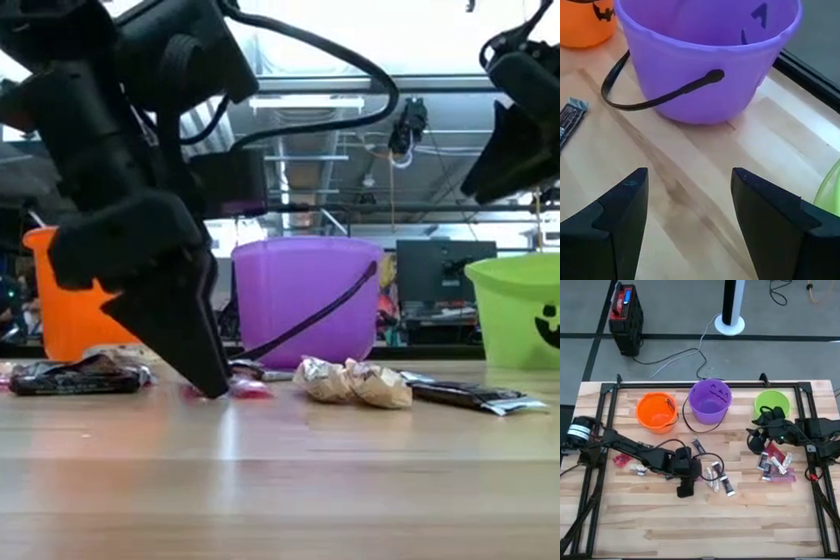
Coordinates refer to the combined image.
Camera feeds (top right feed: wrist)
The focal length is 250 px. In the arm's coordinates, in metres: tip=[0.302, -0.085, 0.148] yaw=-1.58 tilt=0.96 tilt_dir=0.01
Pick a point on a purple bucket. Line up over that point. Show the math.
Purple bucket: pixel (697, 54)
Where the gripper would land: (688, 253)
Error right in the image ≈ 0.008 m
Error up in the image ≈ 0.120 m
Image right, in the arm's axes = (cos(yaw), sin(yaw)) = (cos(-1.58), sin(-1.58)) = (-0.009, -1.000)
Image up, in the arm's axes = (-sin(yaw), cos(yaw)) = (1.000, -0.009)
Move = error right × image right + error up × image up = 0.008 × (-0.009, -1.000) + 0.120 × (1.000, -0.009) = (0.120, -0.009) m
Target = tip + move = (0.302, -0.085) + (0.120, -0.009) = (0.422, -0.094) m
Length of the move = √(0.120² + (-0.009)²) = 0.120 m
Already lined up (within 0.02 m)? 0.120 ≥ 0.02, so no
